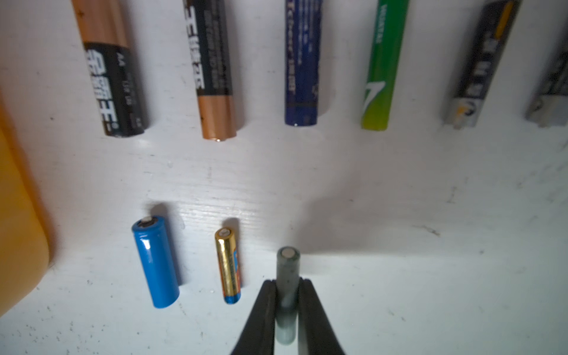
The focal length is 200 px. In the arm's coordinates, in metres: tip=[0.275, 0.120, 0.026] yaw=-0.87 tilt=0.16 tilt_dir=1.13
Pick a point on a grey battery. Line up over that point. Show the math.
Grey battery: pixel (287, 267)
Going straight down, the gripper lands at: (284, 289)
Gap right in the picture ≈ 0.001 m
Gap up in the picture ≈ 0.019 m
Picture right, in the arm's axes = (cos(yaw), sin(yaw)) = (cos(-0.87), sin(-0.87)) = (0.645, -0.764)
Picture up, in the arm's axes = (-sin(yaw), cos(yaw)) = (0.764, 0.645)
Move = gap right × picture right + gap up × picture up = 0.001 × (0.645, -0.764) + 0.019 × (0.764, 0.645) = (0.015, 0.011) m
Target = tip + move = (0.275, 0.120) + (0.015, 0.011) = (0.290, 0.131) m
Length of the move = √(0.015² + 0.011²) = 0.019 m
Already lined up (within 0.02 m)? 0.019 < 0.02, so yes
